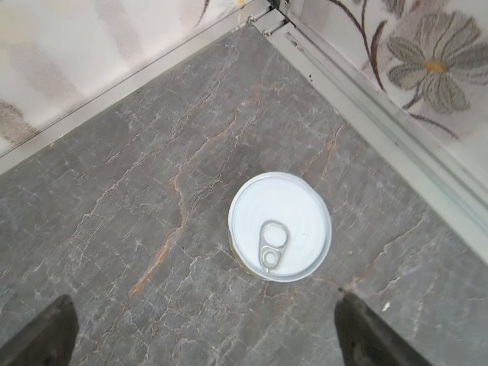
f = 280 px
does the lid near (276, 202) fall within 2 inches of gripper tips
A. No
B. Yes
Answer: A. No
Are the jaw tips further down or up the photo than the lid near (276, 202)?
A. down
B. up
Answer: A. down
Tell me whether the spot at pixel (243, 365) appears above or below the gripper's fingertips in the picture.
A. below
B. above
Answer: A. below
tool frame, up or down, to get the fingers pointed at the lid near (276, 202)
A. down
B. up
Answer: A. down
